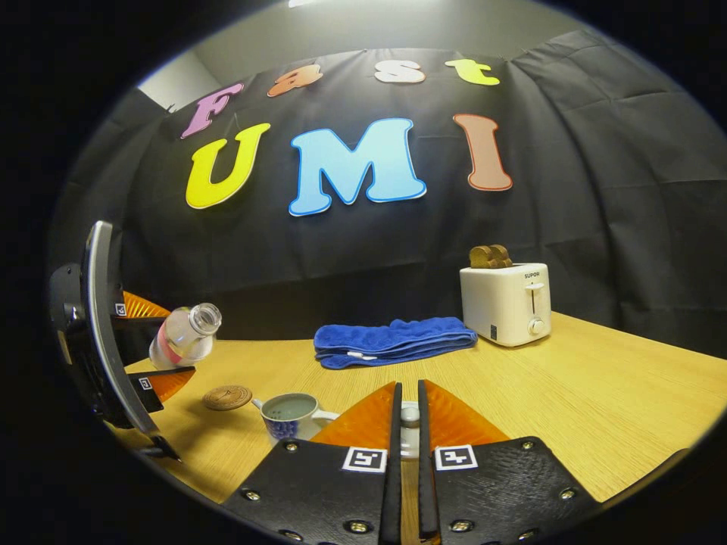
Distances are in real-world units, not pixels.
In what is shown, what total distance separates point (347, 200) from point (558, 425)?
675 millimetres

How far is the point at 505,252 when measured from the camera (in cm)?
43.9

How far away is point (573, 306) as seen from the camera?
1.658 ft

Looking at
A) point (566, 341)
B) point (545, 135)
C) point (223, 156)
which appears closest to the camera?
point (566, 341)

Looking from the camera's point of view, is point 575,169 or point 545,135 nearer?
point 575,169

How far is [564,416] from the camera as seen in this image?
132mm

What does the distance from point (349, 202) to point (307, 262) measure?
215 mm

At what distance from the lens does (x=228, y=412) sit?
248 millimetres

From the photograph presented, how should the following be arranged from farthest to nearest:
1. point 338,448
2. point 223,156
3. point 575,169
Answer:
point 223,156, point 575,169, point 338,448

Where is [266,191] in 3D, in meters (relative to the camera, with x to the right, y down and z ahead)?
(-0.306, -0.276, 0.666)

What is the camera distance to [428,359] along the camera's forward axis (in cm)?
40.0

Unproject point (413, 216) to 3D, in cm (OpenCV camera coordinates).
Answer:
(12.8, -16.9, 61.6)

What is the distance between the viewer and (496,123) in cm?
59.7

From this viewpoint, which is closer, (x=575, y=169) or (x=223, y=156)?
(x=575, y=169)

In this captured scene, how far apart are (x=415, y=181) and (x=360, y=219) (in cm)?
19.1

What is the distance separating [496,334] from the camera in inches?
14.93

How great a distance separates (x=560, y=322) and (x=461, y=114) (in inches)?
31.17

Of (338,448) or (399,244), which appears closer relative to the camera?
(338,448)

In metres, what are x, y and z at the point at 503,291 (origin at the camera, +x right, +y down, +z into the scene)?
(0.237, 0.037, 0.360)

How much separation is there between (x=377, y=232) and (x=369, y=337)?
11.96 inches

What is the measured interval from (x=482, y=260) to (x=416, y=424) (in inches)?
17.73

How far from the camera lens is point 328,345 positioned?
1.557 ft

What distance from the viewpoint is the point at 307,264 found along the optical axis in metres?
0.650
